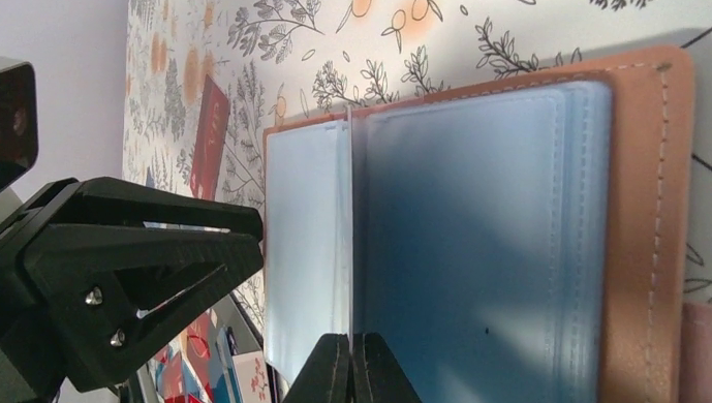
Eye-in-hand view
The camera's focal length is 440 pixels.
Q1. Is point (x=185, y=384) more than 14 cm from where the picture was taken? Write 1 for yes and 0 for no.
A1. 1

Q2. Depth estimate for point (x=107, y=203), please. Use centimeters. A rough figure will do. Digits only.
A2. 19

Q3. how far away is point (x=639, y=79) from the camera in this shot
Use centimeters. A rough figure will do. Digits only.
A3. 7

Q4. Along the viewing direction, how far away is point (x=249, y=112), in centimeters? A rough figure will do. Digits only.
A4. 23

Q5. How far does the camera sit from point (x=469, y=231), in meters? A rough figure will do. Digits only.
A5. 0.10

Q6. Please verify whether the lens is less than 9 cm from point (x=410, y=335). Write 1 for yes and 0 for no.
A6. 0

